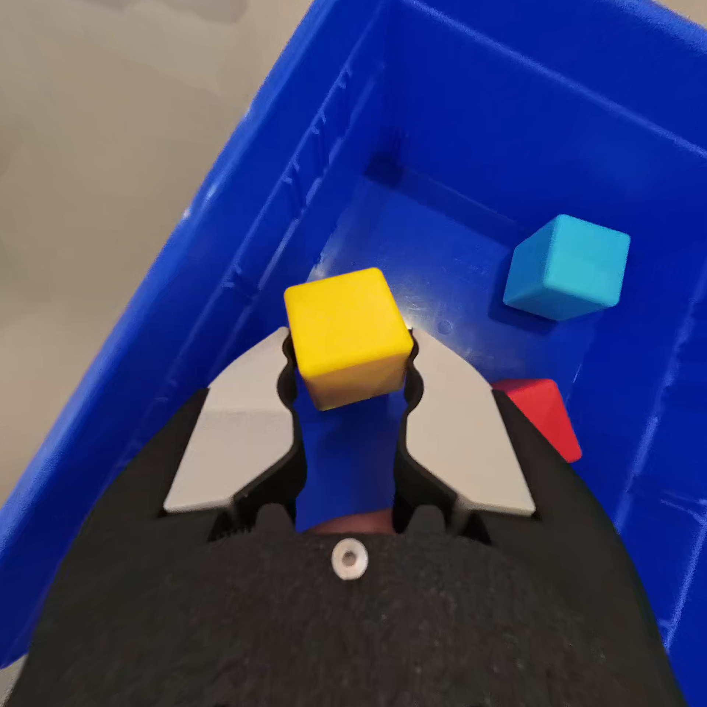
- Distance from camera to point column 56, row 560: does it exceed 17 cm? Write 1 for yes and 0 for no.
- 0
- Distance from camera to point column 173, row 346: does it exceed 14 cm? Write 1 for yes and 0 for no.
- 0
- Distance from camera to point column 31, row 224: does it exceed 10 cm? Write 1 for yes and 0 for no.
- 1
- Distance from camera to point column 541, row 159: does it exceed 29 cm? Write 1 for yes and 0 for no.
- 0
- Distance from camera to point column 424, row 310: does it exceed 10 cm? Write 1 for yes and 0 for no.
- 1
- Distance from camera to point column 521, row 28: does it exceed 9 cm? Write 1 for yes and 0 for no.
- 1
